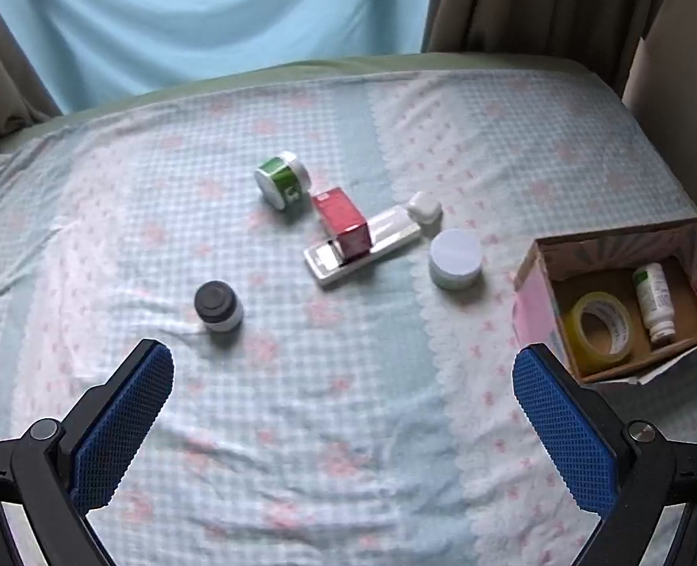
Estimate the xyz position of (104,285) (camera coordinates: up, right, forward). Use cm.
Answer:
(-1.4, -36.3, 52.9)

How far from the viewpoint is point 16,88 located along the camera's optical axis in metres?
0.673

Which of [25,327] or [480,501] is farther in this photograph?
[25,327]

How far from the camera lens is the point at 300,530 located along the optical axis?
0.373 metres

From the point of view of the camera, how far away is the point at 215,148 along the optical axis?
65.5 centimetres

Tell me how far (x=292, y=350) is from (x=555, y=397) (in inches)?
16.25

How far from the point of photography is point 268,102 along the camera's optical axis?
702 mm

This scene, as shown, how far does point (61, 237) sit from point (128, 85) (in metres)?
0.628

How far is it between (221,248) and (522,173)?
0.484 metres

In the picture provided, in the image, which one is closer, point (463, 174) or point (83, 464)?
point (83, 464)

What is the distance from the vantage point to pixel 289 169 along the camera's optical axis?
543 millimetres

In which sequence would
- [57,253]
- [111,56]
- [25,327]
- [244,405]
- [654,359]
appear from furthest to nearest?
[111,56], [57,253], [25,327], [244,405], [654,359]

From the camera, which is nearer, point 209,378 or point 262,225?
point 209,378

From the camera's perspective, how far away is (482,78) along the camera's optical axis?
2.354 feet

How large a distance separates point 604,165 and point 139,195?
2.691ft

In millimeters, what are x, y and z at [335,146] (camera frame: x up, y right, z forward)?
(226, -21, 644)

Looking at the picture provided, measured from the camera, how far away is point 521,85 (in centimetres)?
71.0

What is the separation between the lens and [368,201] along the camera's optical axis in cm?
58.6

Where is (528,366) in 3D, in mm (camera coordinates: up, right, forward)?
(-26, 52, 108)

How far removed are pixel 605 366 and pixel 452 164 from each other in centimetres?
38.6

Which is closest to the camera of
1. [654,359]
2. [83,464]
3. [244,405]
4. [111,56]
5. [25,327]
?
[83,464]

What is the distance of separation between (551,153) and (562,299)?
11.45 inches

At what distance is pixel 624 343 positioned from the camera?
0.419 meters
